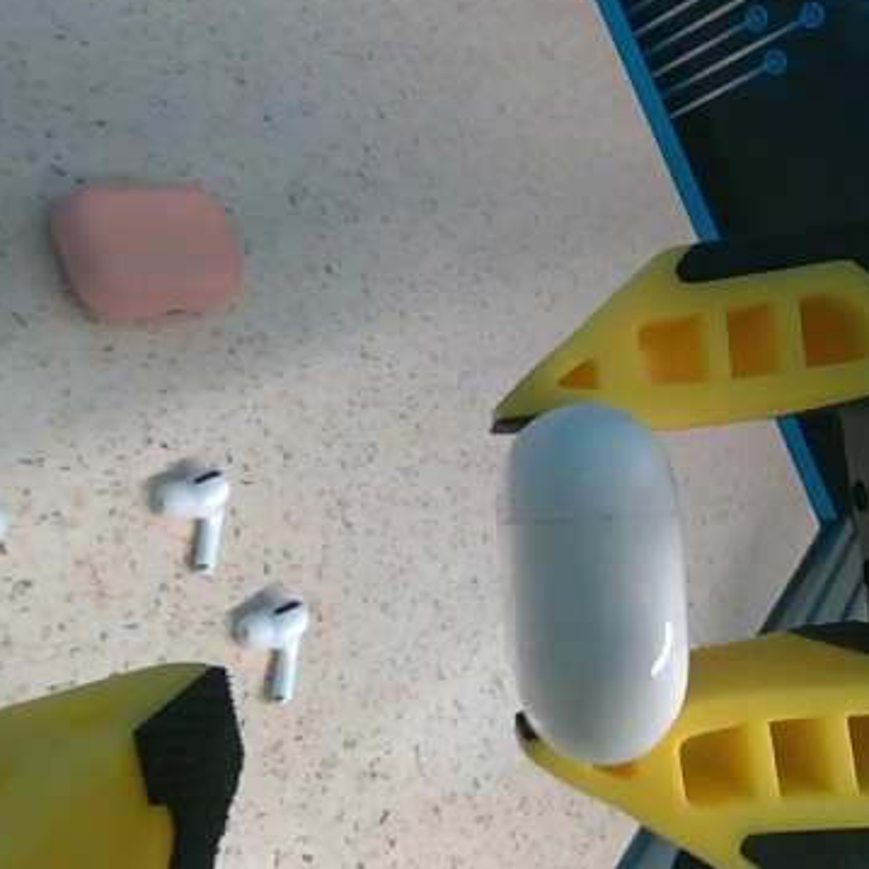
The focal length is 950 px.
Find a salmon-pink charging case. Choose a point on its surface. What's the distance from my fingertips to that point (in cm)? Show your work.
Where the fingertips would meet: at (586, 715), depth: about 9.3 cm
Salmon-pink charging case: at (146, 250), depth: about 29.8 cm
Ahead = object depth - fingertip depth = 29.8 - 9.3 = 20.5 cm
Right of the fingertips: about -13.7 cm
Down from the fingertips: about -7.2 cm
Distance = sqrt(ahead^2 + right^2 + down^2) = sqrt(20.5^2 + (-13.7)^2 + (-7.2)^2) = 25.7 cm
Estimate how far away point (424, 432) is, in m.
0.41
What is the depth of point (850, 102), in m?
0.71
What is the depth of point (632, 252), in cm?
62.6
